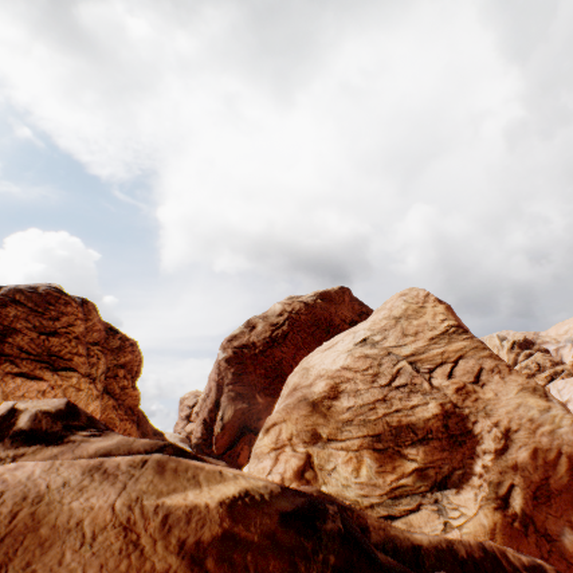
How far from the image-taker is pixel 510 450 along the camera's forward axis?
986 inches

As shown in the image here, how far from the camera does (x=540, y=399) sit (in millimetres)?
27710

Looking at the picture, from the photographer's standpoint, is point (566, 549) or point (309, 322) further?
point (309, 322)

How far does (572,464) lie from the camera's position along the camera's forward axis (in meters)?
23.4

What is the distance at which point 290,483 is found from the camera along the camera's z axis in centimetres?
2811

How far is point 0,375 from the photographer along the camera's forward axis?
84.4 feet

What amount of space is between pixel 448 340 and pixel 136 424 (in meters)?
26.2

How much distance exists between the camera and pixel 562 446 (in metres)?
24.0

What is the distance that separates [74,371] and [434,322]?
27554 mm

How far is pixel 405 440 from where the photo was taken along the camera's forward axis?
27.6 meters

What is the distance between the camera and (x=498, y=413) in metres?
27.4

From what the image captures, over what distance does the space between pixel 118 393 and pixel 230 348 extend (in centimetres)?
2242

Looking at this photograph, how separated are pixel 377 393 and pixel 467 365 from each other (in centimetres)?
808

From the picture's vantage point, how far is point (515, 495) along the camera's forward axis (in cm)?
2358

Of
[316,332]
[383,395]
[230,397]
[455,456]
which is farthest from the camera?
[316,332]

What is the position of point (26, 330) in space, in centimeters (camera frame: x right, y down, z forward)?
(-1549, 286, 2827)

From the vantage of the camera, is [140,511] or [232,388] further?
[232,388]

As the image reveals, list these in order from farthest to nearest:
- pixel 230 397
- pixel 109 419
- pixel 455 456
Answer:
pixel 230 397 → pixel 109 419 → pixel 455 456

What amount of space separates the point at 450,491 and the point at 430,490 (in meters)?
1.23

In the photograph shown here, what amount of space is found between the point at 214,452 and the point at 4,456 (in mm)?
49336

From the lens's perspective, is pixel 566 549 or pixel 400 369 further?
pixel 400 369

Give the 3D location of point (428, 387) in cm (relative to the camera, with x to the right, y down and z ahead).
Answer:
(1054, 753, 3017)

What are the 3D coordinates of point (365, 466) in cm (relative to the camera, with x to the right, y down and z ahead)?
(527, 1185, 2718)
